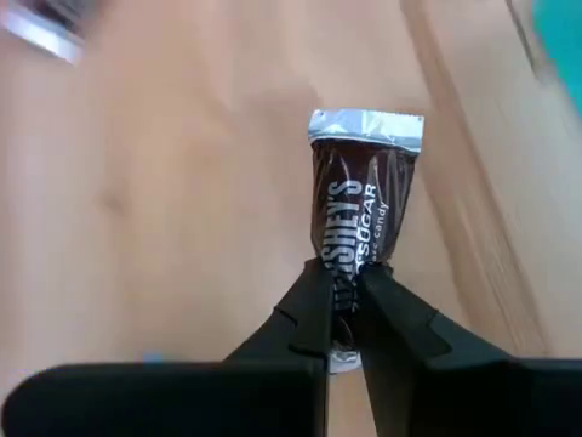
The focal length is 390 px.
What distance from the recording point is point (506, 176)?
0.15 m

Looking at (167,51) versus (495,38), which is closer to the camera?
(495,38)

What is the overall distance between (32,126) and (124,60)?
50 millimetres

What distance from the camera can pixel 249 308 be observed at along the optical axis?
0.15 meters

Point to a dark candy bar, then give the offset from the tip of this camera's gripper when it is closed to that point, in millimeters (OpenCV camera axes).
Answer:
(357, 231), offset (-1, -15, -10)

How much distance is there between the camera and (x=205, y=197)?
161mm

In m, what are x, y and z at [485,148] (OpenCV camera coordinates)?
(0.076, -0.027, 0.149)

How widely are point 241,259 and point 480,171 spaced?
98 mm

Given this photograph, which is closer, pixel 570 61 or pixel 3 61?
pixel 570 61

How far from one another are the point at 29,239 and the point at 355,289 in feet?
0.47

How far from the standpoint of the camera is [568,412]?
0.04 m

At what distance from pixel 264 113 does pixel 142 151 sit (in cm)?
5.4

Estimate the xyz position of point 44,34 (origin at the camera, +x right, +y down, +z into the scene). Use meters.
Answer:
(-0.112, -0.083, 0.184)

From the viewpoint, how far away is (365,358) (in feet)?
0.29

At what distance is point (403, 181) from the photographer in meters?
0.11

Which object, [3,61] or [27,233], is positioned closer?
[27,233]

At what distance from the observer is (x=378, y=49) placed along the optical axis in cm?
16.5

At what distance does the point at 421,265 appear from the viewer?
0.14 m
